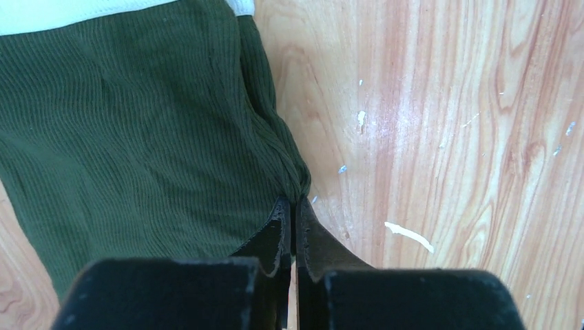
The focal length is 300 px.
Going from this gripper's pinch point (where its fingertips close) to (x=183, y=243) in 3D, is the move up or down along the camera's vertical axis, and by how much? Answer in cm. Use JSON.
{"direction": "down", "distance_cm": 2.3}

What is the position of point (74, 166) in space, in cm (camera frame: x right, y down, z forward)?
(-11.0, -0.1, 14.5)

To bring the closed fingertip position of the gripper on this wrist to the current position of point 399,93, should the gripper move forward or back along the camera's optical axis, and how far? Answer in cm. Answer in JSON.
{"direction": "back", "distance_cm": 2.0}

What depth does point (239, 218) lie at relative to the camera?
0.503 feet

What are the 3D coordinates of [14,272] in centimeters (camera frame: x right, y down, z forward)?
(-17.1, 6.3, 17.8)

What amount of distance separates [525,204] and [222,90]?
158mm

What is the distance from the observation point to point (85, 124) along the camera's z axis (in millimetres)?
135

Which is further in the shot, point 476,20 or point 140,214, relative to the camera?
point 140,214

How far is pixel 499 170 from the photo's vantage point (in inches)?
5.60

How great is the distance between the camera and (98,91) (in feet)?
0.429

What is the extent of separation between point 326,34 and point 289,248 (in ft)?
0.282

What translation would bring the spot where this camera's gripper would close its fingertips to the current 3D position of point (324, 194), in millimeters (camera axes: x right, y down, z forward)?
(15, -4, 1)

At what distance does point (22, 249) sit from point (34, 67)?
0.111 metres

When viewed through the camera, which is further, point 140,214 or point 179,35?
point 140,214

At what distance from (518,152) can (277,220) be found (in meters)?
0.118

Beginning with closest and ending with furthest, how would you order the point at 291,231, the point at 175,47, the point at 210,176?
the point at 291,231 < the point at 175,47 < the point at 210,176

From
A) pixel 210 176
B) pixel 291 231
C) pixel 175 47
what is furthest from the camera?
pixel 210 176

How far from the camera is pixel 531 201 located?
148 millimetres

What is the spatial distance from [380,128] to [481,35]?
0.054 meters

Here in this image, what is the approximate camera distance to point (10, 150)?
0.144m

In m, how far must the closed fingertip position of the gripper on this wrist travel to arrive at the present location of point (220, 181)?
0.038

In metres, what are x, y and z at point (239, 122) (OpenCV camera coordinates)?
(-0.026, -0.021, 0.134)

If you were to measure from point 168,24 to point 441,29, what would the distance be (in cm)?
11.0

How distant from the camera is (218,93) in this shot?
0.130 meters

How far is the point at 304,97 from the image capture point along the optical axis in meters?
0.131

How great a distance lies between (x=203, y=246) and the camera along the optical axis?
6.25 inches

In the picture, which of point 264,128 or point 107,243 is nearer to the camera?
point 264,128
